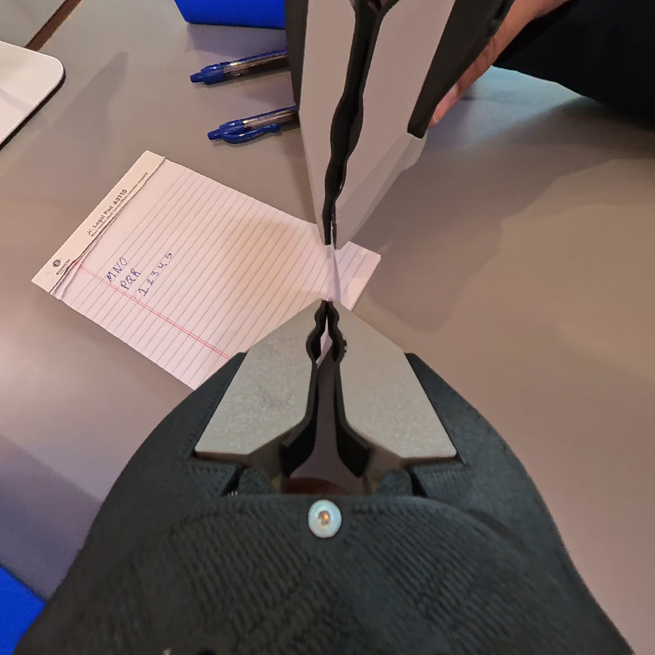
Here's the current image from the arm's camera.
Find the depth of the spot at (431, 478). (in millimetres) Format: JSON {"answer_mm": 60}
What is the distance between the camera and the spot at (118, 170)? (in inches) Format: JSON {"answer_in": 8.6}
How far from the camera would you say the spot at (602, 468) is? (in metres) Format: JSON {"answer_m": 0.135}
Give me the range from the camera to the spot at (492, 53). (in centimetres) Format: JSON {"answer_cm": 12.2}
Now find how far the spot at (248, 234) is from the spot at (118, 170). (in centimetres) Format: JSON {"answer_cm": 13.0}
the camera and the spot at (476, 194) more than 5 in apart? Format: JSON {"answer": true}
